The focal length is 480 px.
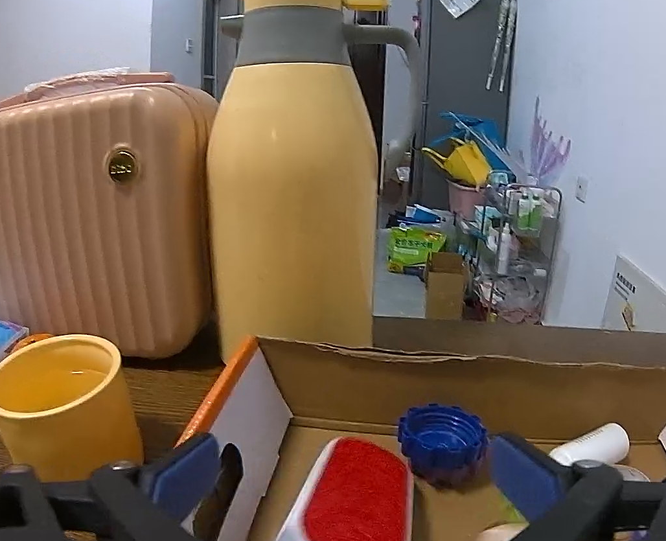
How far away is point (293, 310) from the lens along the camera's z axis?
1.214ft

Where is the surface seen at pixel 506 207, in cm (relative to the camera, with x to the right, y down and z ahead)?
(68.1, -26.1, 182.1)

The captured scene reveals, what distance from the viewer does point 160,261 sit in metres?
0.360

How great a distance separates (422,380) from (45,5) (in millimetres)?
3074

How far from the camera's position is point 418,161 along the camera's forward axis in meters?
2.889

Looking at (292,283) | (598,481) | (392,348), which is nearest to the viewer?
(598,481)

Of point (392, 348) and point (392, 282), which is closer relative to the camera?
point (392, 348)

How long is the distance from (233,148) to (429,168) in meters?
2.636

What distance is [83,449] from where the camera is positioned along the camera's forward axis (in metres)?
0.235

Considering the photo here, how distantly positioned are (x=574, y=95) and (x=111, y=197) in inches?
72.38

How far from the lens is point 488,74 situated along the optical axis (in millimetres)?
2591

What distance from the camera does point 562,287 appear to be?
1.761 m

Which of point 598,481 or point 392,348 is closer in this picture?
point 598,481

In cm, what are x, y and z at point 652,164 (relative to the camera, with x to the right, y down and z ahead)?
(87.4, -31.8, 110.9)

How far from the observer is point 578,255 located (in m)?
1.627

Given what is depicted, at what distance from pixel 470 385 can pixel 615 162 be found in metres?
1.379

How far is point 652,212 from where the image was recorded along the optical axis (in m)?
1.117

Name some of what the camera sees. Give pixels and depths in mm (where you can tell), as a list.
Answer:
- yellow mug (61,406)
- red-faced lint brush (359,503): 199 mm
